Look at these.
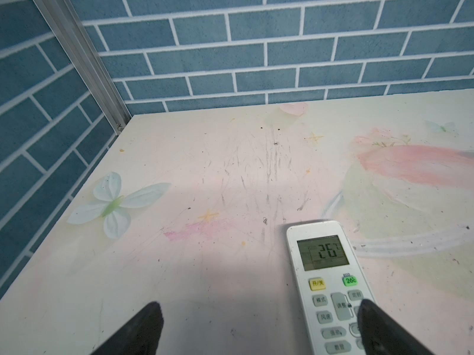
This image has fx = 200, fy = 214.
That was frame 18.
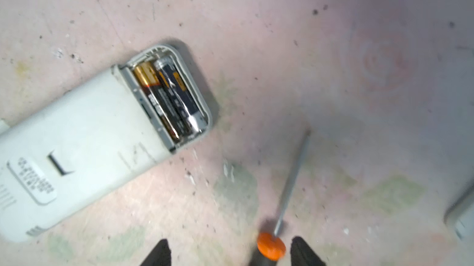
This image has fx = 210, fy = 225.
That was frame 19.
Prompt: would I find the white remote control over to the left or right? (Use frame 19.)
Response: left

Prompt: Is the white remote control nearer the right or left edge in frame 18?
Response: right

